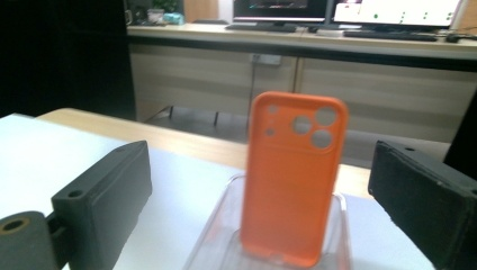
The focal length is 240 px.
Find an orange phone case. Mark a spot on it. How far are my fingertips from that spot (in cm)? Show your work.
Where the fingertips would meet: at (257, 153), depth ≈ 11.2 cm
Orange phone case: at (297, 132), depth ≈ 20.3 cm
Forward = object depth - fingertip depth = 20.3 - 11.2 = 9.1 cm
Right of the fingertips ≈ 4.1 cm
Down from the fingertips ≈ -1.1 cm
Straight-line distance = sqrt(forward^2 + right^2 + down^2) = sqrt(9.1^2 + 4.1^2 + (-1.1)^2) = 10.0 cm
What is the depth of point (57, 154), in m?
0.381
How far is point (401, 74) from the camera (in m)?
1.176
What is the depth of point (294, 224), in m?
0.221
